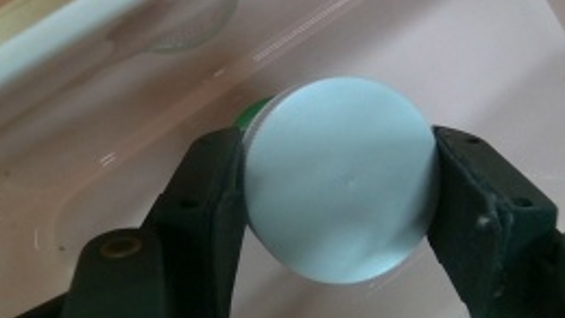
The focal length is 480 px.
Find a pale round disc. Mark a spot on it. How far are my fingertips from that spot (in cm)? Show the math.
Where the fingertips would meet: at (330, 166), depth: about 11.4 cm
Pale round disc: at (339, 179), depth: about 9.1 cm
Ahead = object depth - fingertip depth = 9.1 - 11.4 = -2.3 cm
Right of the fingertips: about 0.0 cm
Down from the fingertips: about 0.1 cm
Total distance = sqrt(ahead^2 + right^2 + down^2) = sqrt((-2.3)^2 + 0.0^2 + 0.1^2) = 2.3 cm
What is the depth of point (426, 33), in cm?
17.8
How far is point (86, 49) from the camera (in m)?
0.16
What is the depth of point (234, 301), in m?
0.17
